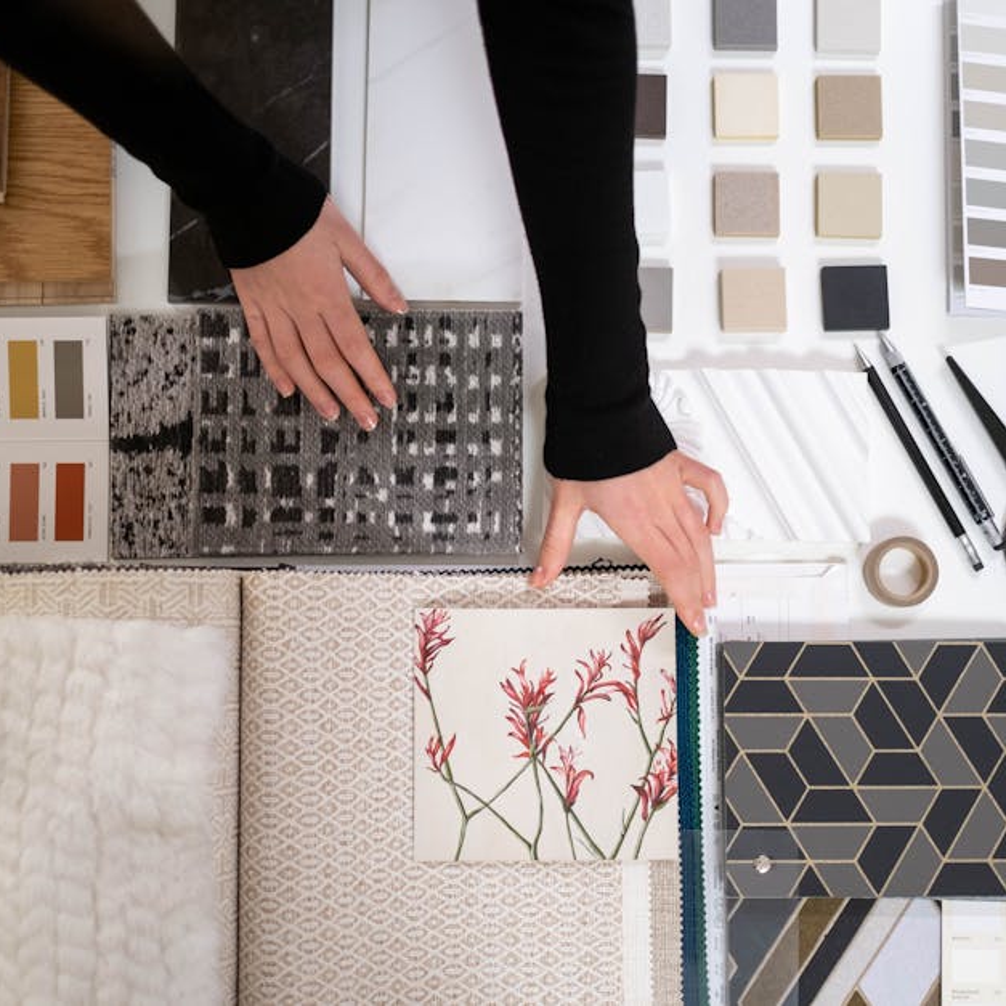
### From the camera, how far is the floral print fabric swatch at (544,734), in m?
0.815 meters

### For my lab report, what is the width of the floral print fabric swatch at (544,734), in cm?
16.3 centimeters

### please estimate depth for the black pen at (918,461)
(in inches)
33.8 inches

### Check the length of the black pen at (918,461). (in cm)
16.9 centimeters

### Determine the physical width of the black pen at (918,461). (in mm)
10 millimeters

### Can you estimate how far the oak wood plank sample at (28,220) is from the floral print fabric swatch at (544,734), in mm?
483 millimeters

